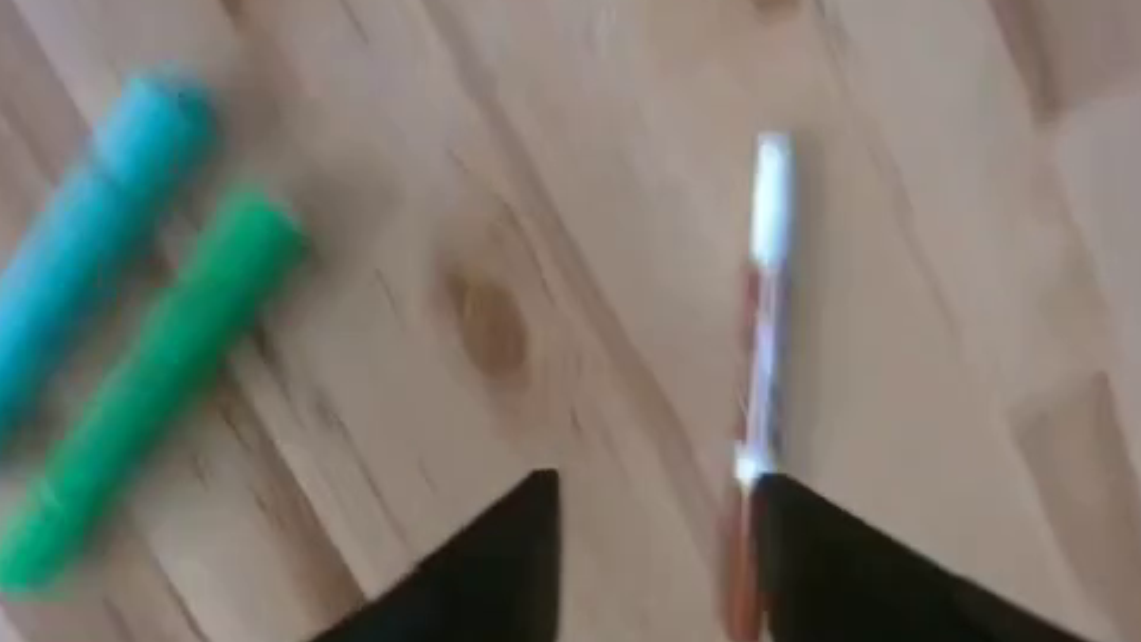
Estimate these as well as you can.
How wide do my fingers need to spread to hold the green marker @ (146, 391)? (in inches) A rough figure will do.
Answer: Somewhere near 1 in.
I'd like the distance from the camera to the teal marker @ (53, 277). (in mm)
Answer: I'd estimate 194 mm.
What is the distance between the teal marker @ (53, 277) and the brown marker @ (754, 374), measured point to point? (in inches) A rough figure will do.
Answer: Approximately 7 in.
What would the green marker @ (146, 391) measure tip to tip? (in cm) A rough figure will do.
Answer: Somewhere around 13 cm.
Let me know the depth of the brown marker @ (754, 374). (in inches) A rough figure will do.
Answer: 8 in, roughly.
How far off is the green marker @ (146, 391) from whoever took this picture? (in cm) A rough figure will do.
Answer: Its depth is about 19 cm.
